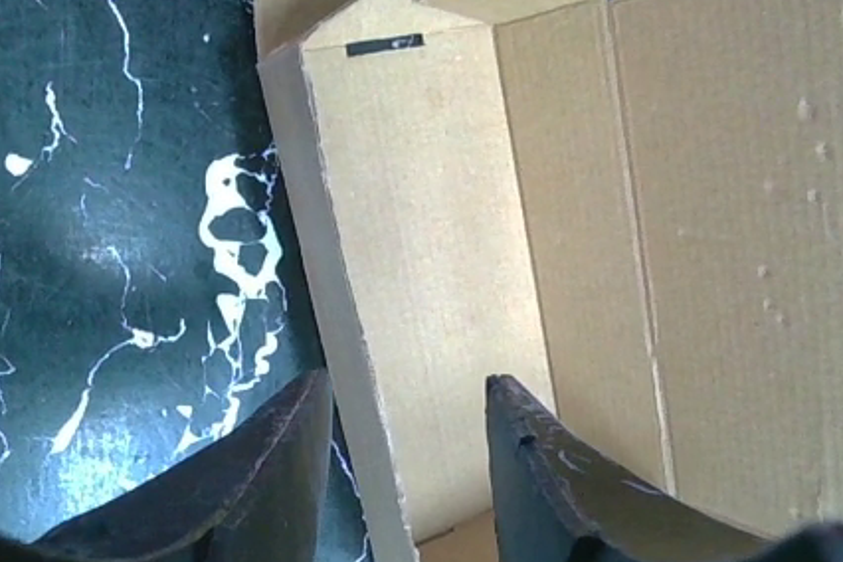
Operator question: is the box at 725,202 on the right of the gripper? Reply YES or NO.
YES
How far should I advance the hand so its fingertips are level with the box at 725,202? [centimetres] No need to be exact. Leave out the unit.
8
